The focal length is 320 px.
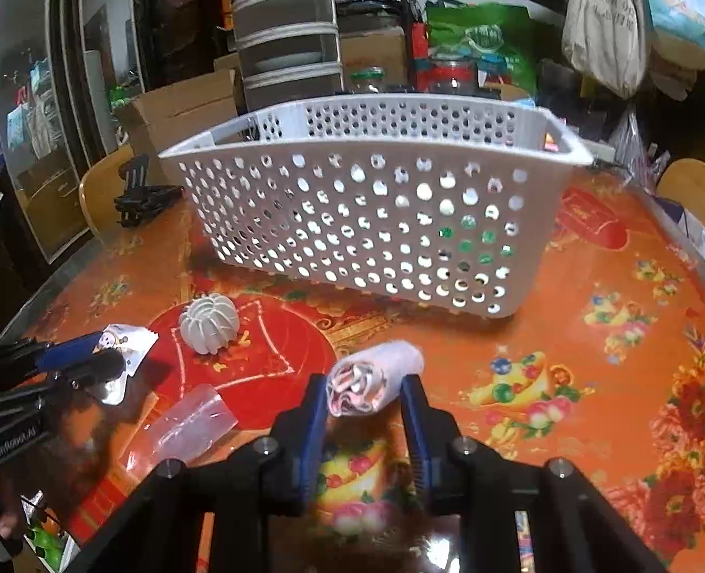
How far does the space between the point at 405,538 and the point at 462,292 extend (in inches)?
5.62

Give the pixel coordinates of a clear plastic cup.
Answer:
(191,425)

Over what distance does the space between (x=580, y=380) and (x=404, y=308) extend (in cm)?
13.4

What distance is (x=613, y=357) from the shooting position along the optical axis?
16.6 cm

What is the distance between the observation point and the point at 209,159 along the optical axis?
192 millimetres

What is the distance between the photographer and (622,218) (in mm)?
311

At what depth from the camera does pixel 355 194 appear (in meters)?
0.167

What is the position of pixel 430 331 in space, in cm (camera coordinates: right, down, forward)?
(5.2, 3.0, 21.0)

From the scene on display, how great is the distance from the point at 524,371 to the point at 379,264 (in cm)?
11.4

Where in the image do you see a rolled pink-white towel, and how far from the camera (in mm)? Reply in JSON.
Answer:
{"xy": [375, 378], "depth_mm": 119}

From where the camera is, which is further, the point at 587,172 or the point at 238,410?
the point at 587,172

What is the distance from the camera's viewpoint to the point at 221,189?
20.7 cm

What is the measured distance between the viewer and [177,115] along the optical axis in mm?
461

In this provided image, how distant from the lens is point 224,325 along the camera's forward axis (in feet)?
0.667

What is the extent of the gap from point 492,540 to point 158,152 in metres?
0.621

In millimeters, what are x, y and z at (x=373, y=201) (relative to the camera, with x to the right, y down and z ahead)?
(11, -45, 166)

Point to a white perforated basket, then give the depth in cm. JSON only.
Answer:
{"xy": [367, 217], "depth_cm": 17.6}

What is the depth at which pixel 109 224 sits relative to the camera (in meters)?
0.474

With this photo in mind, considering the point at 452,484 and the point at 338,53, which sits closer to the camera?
the point at 452,484

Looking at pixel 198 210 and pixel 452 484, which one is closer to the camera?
pixel 452 484
